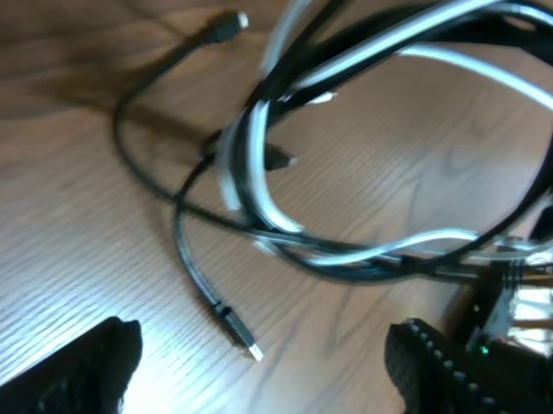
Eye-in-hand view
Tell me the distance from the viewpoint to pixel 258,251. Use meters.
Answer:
Roughly 0.245m.
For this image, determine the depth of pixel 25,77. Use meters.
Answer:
0.152m.
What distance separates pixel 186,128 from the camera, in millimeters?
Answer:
Depth: 204mm.
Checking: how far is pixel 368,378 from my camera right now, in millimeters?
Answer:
Roughly 341mm.
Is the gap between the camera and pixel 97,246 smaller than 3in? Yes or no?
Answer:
No.
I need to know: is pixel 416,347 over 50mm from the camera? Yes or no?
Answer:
Yes.
